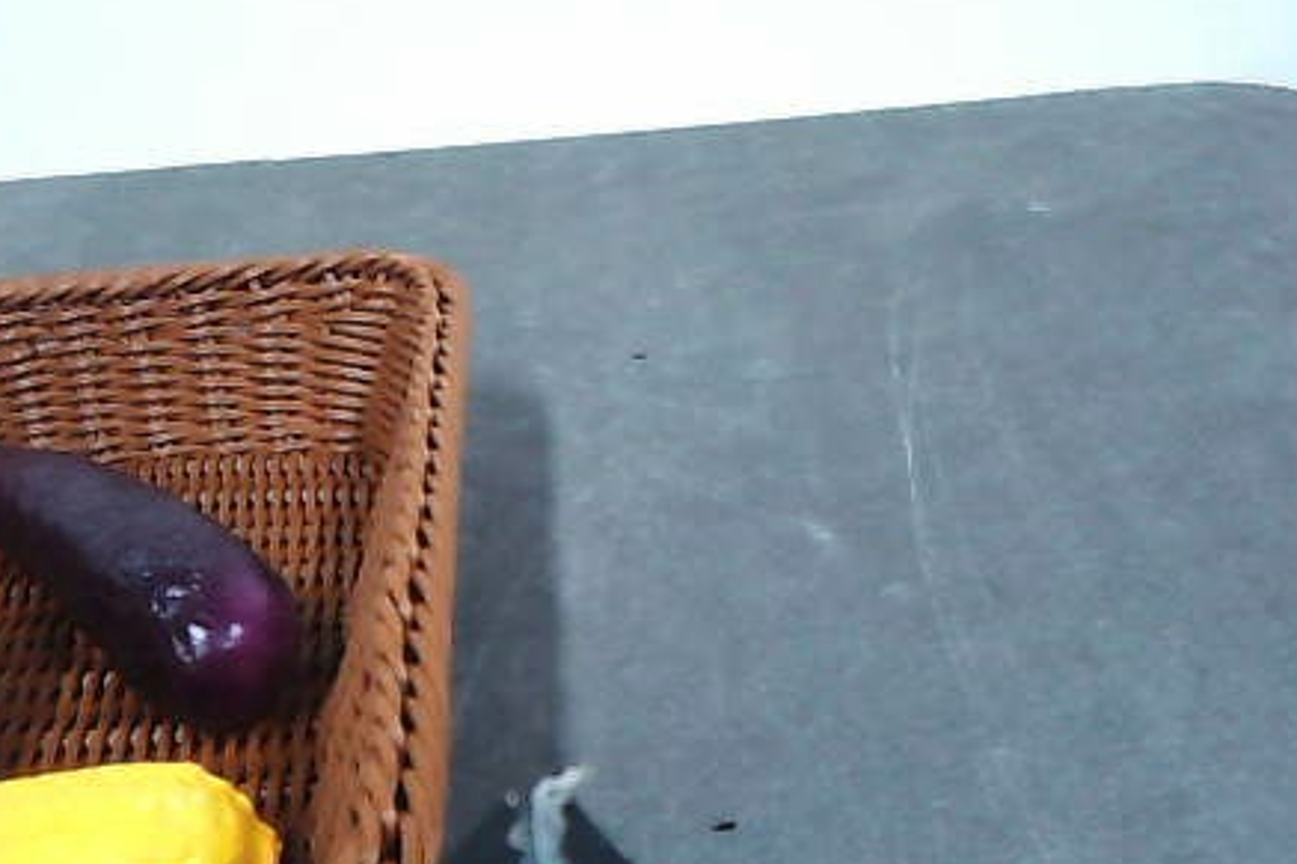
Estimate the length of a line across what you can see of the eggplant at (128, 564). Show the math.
Real size ≈ 3.8 cm
Endpoints: (75, 620), (189, 502)
Size in the image = sqrt((189 - 75)^2 + (620 - 502)^2) = 164 px
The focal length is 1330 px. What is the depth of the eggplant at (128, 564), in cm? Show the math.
Distance from the camera = focal length * real size / size in the image = 1330 * 3.8 / 164 = 30.8 cm
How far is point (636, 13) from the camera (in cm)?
68.7
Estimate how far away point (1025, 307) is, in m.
0.500
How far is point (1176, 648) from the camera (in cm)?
32.9
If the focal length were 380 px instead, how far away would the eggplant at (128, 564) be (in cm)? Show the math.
Distance from the camera = focal length * real size / size in the image = 380 * 3.8 / 164 = 8.8 cm
